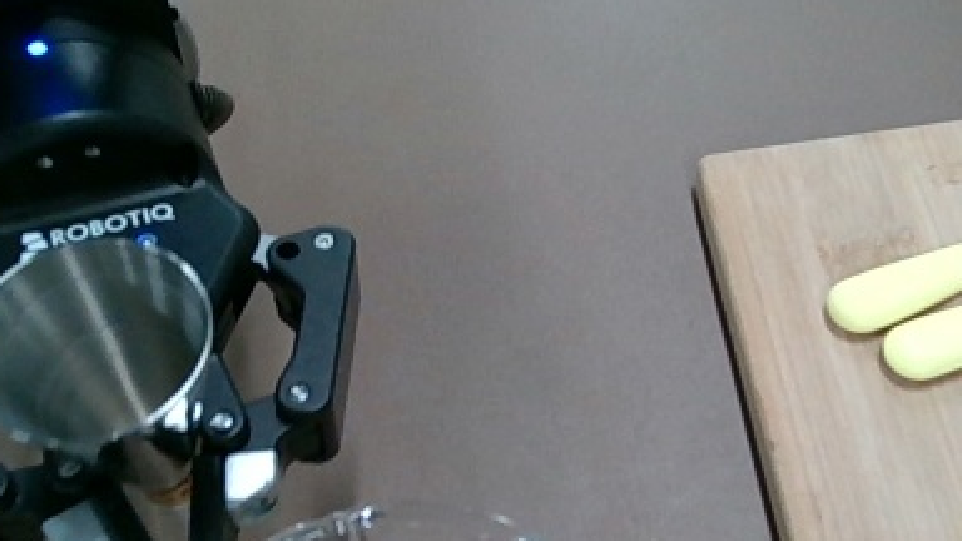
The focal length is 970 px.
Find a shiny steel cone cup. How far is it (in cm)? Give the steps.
Pixel: (86, 346)
Opposite edges: (59, 448), (116, 238)
Span in the image = sqrt((116 - 59)**2 + (448 - 238)**2) = 218 px
Real span ~ 4.7 cm
Distance from the camera = focal length * real span / span in the image = 970 * 4.7 / 218 = 20.9 cm
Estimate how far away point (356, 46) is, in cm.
44.9
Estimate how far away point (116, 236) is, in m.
0.229
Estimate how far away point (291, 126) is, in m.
0.431
